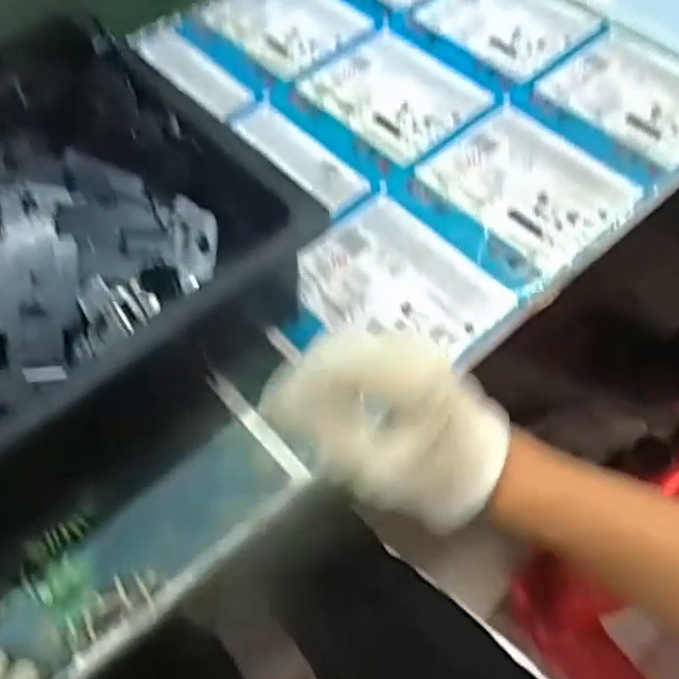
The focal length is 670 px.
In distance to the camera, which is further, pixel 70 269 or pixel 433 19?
pixel 433 19

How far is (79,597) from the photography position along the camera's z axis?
0.374 meters

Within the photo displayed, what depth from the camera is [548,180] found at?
1.683ft

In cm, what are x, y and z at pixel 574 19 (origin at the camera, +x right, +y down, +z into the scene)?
(21.3, -29.0, 60.9)

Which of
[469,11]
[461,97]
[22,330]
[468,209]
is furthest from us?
[469,11]

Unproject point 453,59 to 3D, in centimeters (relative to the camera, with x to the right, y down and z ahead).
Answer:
(10.2, -24.9, 59.8)

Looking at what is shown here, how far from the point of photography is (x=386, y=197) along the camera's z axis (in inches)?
20.21

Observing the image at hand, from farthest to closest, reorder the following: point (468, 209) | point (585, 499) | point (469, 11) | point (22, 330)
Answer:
point (469, 11) > point (468, 209) > point (22, 330) > point (585, 499)

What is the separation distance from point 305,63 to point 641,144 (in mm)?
294

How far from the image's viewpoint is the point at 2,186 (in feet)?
1.250

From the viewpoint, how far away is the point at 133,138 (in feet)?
1.409

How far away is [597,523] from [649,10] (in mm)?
527

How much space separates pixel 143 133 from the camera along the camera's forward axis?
0.433 meters

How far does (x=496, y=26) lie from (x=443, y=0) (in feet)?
0.206

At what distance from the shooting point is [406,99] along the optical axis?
568 millimetres

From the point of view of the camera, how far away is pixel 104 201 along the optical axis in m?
0.406

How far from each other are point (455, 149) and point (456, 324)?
0.166 m

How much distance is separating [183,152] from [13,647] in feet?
0.989

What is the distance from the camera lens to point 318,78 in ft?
1.941

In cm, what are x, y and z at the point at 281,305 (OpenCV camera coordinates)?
(-3.9, -2.2, 44.6)

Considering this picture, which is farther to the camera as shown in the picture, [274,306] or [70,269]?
[274,306]

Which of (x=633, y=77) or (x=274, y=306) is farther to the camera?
(x=633, y=77)

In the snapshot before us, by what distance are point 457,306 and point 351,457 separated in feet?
0.636
